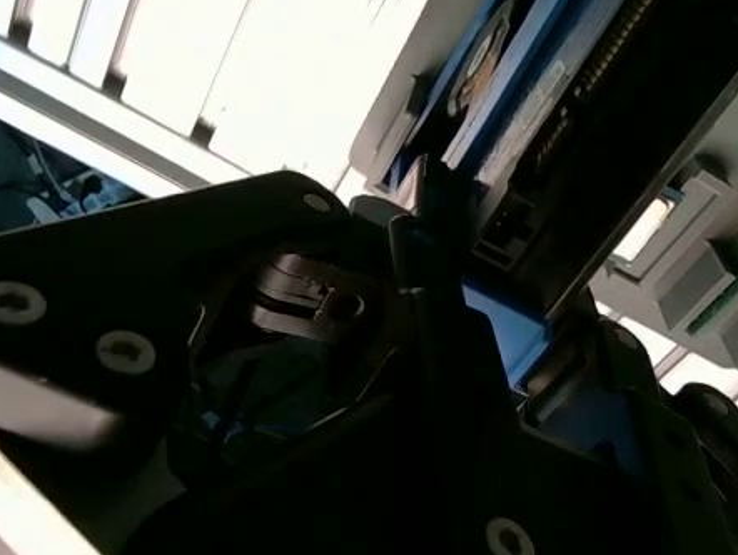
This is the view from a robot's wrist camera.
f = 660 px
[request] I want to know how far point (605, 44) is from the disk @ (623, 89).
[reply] 0.8 cm
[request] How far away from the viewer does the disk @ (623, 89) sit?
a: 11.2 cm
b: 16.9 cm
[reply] a
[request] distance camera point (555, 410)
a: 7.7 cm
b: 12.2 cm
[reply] b
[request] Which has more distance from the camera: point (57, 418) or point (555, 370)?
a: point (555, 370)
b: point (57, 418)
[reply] a
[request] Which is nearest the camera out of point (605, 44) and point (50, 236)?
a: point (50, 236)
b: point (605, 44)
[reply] a
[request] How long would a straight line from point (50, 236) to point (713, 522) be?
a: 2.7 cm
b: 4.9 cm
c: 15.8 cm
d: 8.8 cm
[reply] d
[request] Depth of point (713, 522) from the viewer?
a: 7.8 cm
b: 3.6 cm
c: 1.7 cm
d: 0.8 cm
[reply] a
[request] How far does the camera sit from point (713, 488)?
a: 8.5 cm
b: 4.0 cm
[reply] a
